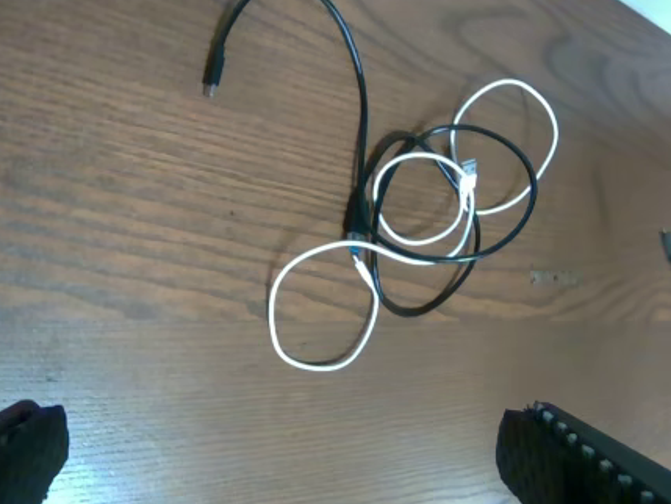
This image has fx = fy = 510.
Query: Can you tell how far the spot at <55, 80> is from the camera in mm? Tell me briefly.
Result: Maybe 256 millimeters.
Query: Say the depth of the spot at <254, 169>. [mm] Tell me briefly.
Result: Its depth is about 332 millimeters.
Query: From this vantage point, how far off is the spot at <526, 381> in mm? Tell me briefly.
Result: Roughly 531 millimeters.
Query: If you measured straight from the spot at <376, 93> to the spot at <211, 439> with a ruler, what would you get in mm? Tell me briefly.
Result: That's roughly 274 millimeters.
